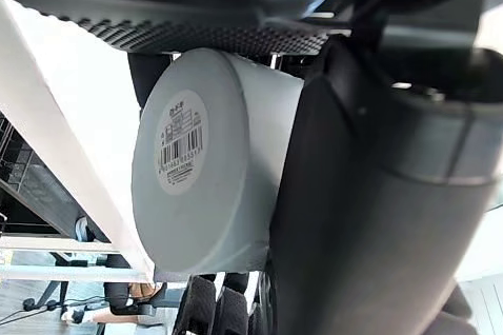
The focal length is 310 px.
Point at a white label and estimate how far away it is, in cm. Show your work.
Position in the image: (181, 142)
Endpoints: (181, 92), (181, 193)
Size in pixels = 193 - 92 = 101 px
True size ≈ 3.1 cm
Depth = focal length × true size / size in pixels = 310 × 3.1 / 101 = 9.5 cm
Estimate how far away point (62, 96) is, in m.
0.19
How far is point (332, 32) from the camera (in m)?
0.07
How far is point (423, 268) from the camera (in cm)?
5.1
